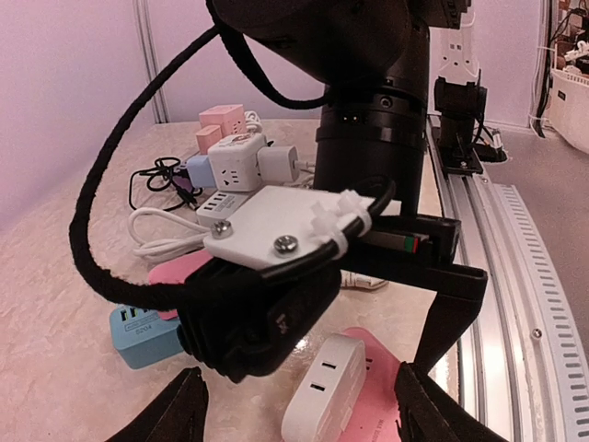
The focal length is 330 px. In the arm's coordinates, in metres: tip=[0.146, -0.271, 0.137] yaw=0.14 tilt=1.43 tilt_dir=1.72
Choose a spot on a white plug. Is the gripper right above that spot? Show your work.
White plug: pixel (317, 414)
Where the gripper would land: (299, 382)
Offset right in the image ~ 0.004 m
Offset up in the image ~ 0.006 m (measured in the arm's xy plane; from this camera angle, the point appears below the landing spot)
Image right, in the arm's axes = (cos(yaw), sin(yaw)) = (cos(0.14), sin(0.14)) = (0.990, 0.140)
Image up, in the arm's axes = (-sin(yaw), cos(yaw)) = (-0.140, 0.990)
Move = offset right * image right + offset up * image up = 0.004 * (0.990, 0.140) + 0.006 * (-0.140, 0.990) = (0.003, 0.006) m
Goal = tip + move = (0.146, -0.271) + (0.003, 0.006) = (0.149, -0.265) m
Length of the move = sqrt(0.003**2 + 0.006**2) = 0.007 m
Lined up (within 0.02 m)? 0.007 < 0.02, so yes
